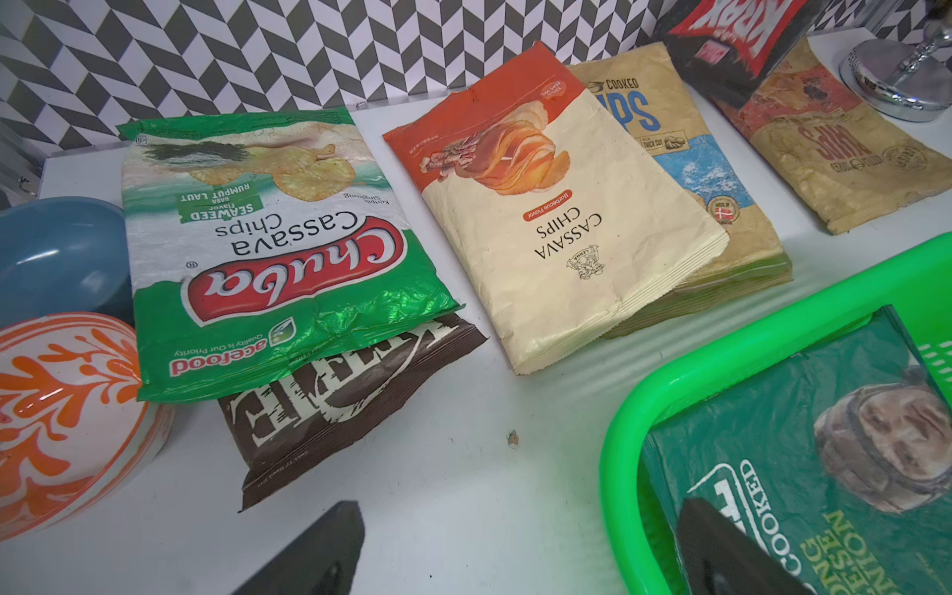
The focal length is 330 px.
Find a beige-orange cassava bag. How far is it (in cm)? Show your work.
Location: (576, 232)
Opposite edges: (458, 255), (641, 146)
Span in the image = √((641 - 458)² + (255 - 146)²) = 213 px
Actual span ≈ 19.1 cm
Depth = focal length × actual span / span in the image = 330 × 19.1 / 213 = 29.6 cm
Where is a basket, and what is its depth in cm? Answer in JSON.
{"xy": [682, 383], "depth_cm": 17.7}
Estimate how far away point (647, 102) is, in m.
0.370
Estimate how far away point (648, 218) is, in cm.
28.3
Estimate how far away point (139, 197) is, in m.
0.264
